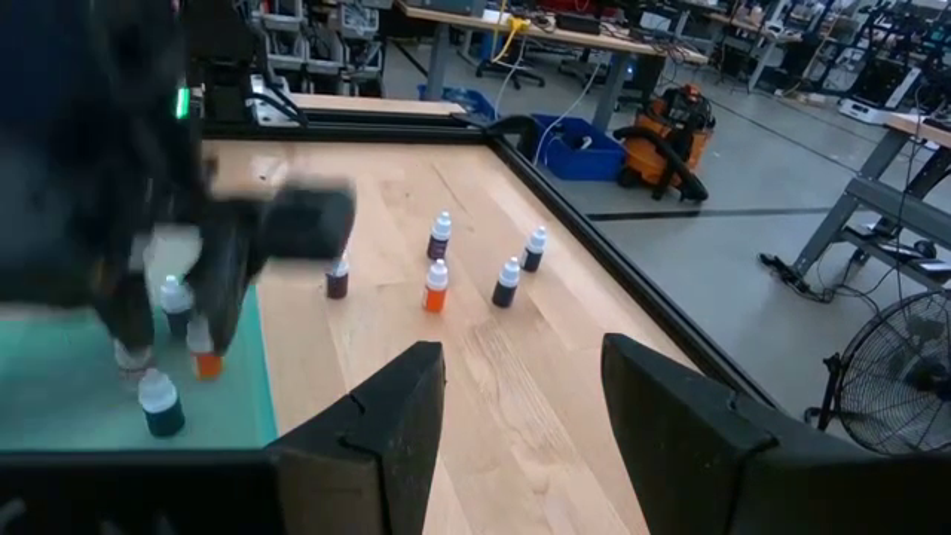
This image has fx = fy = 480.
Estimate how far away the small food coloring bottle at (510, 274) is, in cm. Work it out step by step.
Actual size: about 4.8 cm
Endpoints: (499, 306), (517, 257)
Apparent size = sqrt((517 - 499)^2 + (306 - 257)^2) = 52 px
Distance = focal length * actual size / apparent size = 480 * 4.8 / 52 = 44.3 cm
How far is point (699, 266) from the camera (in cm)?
229.3
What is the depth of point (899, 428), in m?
1.36
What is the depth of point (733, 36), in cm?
546.7
